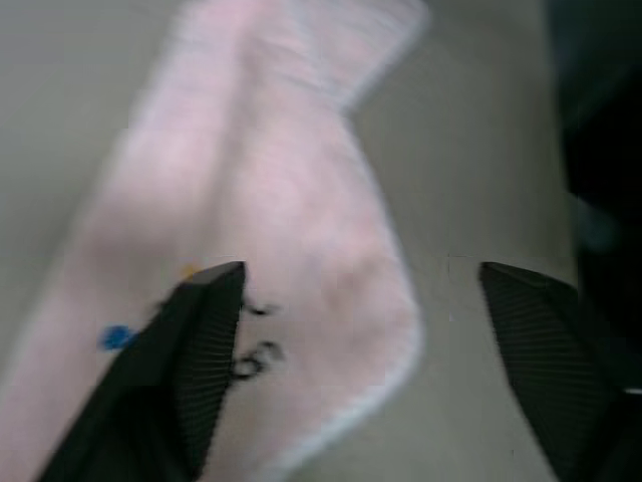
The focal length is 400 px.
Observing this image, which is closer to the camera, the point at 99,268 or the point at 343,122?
the point at 99,268

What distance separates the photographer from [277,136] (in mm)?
238

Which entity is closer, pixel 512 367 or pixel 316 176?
pixel 512 367

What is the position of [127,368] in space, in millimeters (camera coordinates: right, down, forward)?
(-30, 20, 61)

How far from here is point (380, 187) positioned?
0.759ft

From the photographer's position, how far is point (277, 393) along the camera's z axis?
0.549ft

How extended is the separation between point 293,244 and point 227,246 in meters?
0.033

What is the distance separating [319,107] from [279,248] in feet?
0.348

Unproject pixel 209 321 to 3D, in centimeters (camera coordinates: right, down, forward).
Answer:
(-2.1, 1.5, 7.5)

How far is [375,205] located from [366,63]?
4.85 inches

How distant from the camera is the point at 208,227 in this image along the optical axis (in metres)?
0.200

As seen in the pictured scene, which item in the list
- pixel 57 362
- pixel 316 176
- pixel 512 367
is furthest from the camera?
pixel 316 176

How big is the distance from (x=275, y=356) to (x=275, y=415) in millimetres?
24

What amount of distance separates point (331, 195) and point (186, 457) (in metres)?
0.172

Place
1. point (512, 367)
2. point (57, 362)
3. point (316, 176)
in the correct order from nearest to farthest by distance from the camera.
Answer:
point (512, 367) → point (57, 362) → point (316, 176)

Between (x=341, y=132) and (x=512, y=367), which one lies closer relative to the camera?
(x=512, y=367)

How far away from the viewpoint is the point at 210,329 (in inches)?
2.97

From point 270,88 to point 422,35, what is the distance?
142 mm

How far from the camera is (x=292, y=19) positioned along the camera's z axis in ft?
0.966

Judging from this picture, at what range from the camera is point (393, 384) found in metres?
0.176

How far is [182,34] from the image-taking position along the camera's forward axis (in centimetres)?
25.9

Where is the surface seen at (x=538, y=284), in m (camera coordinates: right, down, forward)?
(0.044, 0.009, 0.080)

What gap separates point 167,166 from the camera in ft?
0.694
